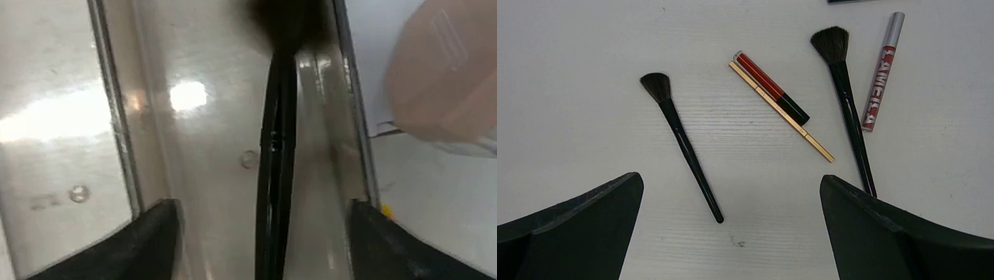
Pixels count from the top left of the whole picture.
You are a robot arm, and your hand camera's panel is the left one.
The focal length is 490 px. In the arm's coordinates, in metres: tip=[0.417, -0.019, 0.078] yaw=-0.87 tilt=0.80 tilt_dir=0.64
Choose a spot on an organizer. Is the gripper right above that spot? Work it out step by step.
Organizer: at (108, 69)
Spot straight below the gripper: (254, 179)
Offset right in the picture ≈ -0.050 m
Offset up in the picture ≈ 0.045 m
Picture right, in the arm's axes = (cos(yaw), sin(yaw)) = (cos(-0.87), sin(-0.87)) = (0.645, -0.764)
Picture up, in the arm's axes = (-sin(yaw), cos(yaw)) = (0.764, 0.645)
Move = offset right · picture right + offset up · picture up = -0.050 · (0.645, -0.764) + 0.045 · (0.764, 0.645) = (0.002, 0.067) m
Goal = tip + move = (0.417, -0.019) + (0.002, 0.067) = (0.419, 0.048) m
Length of the move = √(0.002² + 0.067²) = 0.067 m
Lined up (within 0.02 m)? 0.067 ≥ 0.02, so no
